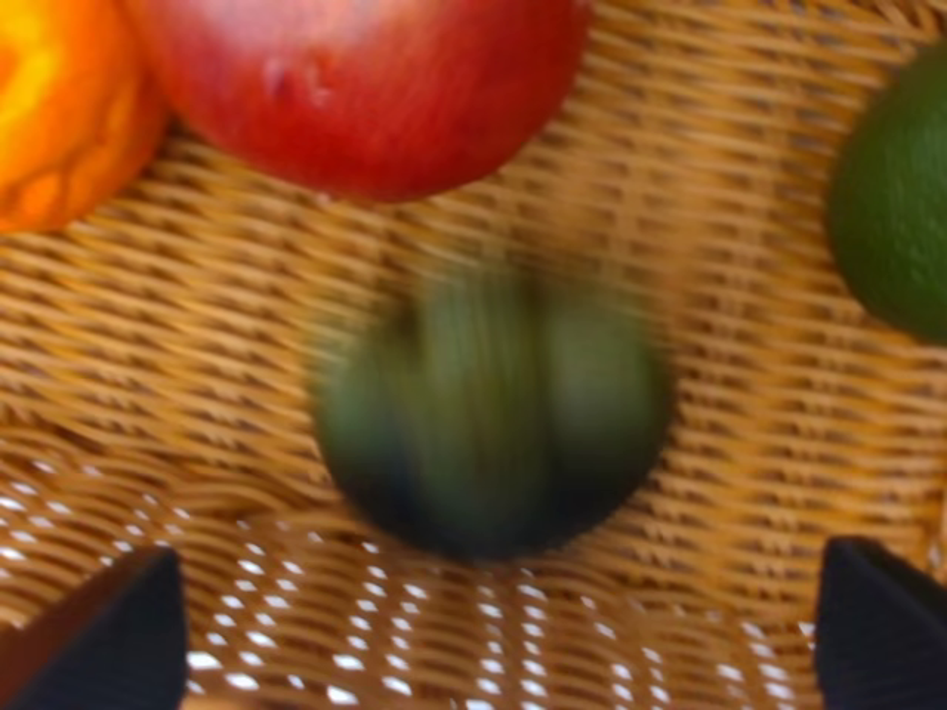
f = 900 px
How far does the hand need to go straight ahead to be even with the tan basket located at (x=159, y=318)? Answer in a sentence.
That'd be 4.1 inches.

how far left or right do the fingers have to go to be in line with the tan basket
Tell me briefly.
2.9 inches left, approximately.

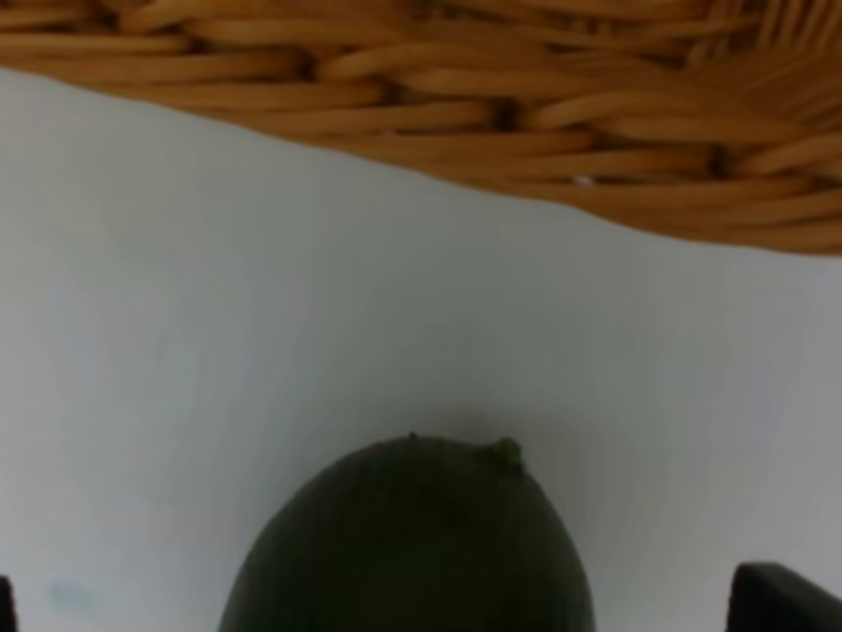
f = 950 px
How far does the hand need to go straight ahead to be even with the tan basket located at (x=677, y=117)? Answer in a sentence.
That'd be 2.7 inches.

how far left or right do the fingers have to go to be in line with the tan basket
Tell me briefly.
2.2 inches right, approximately.

